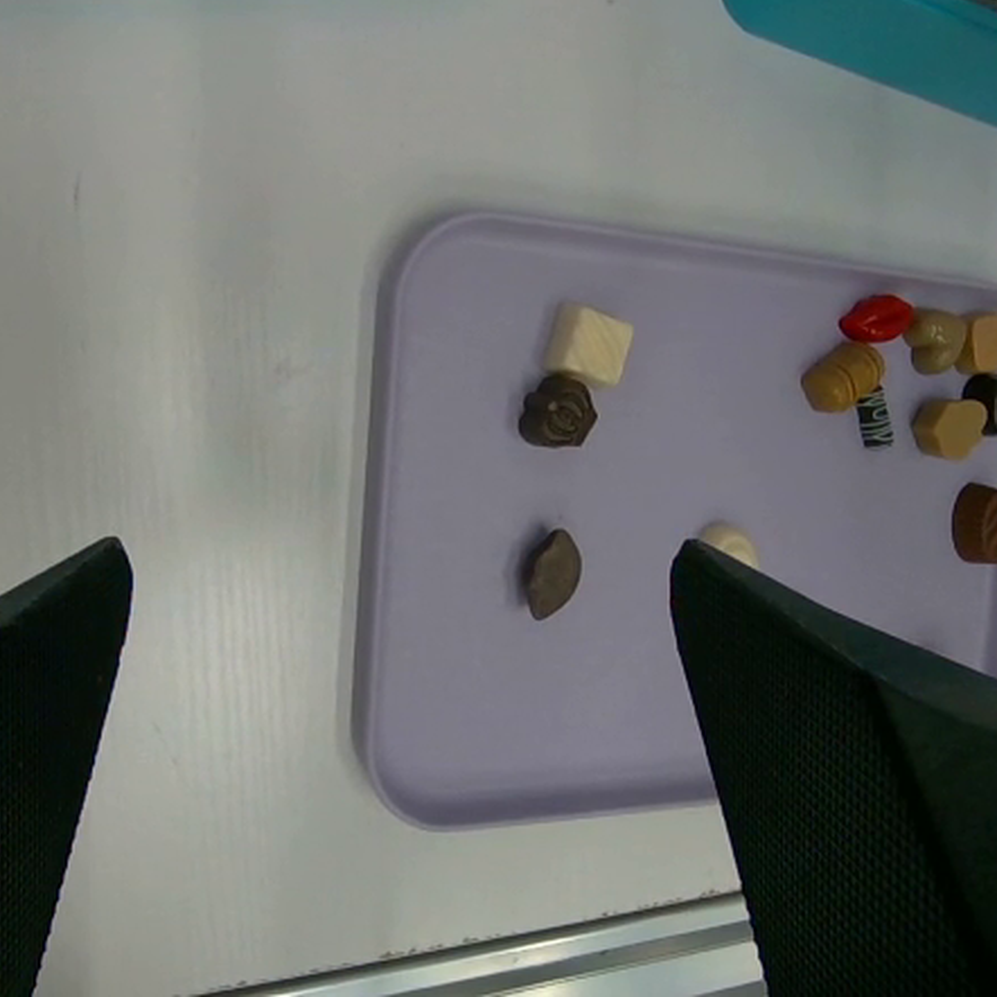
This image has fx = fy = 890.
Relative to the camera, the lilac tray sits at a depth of 33 centimeters.
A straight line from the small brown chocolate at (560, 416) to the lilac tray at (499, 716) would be 11 centimeters long.
